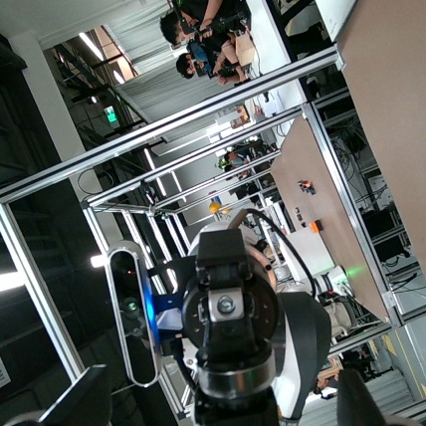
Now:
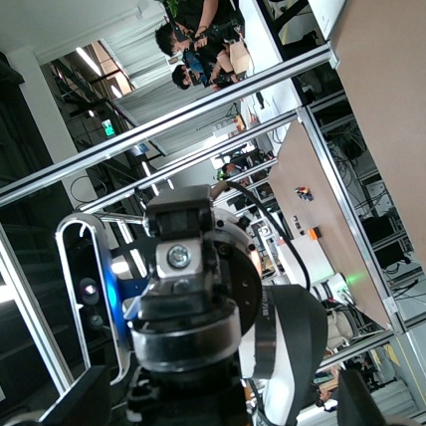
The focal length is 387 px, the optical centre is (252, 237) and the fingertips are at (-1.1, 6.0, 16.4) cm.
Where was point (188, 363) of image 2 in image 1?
[239, 392]
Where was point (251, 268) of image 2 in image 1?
[269, 290]
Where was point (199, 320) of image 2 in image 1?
[248, 362]
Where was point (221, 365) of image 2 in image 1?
[263, 393]
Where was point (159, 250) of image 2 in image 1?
[211, 299]
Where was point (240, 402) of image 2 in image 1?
[275, 418]
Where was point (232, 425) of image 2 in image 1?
out of view
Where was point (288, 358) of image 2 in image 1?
[295, 359]
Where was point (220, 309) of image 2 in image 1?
[263, 352]
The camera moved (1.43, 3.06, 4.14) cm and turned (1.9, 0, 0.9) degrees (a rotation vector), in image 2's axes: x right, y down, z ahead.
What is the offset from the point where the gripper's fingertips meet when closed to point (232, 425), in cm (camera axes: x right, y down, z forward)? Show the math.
In image 1: out of view, so can't triangulate
Depth by eye ≈ 15.3 cm
Right of the camera = (x − centre x) × depth ÷ focal length = (232 − 252) × 15.3 ÷ 387 = -0.8 cm
Down from the camera = (y − centre y) × depth ÷ focal length = (425 − 237) × 15.3 ÷ 387 = 7.4 cm
Offset = (right, down, depth) − fingertips = (-0.8, 7.4, 15.3) − (-1.1, 6.0, 16.4) = (0.3, 1.4, -1.1) cm
If I closed now, would that point be between the fingertips? maybe
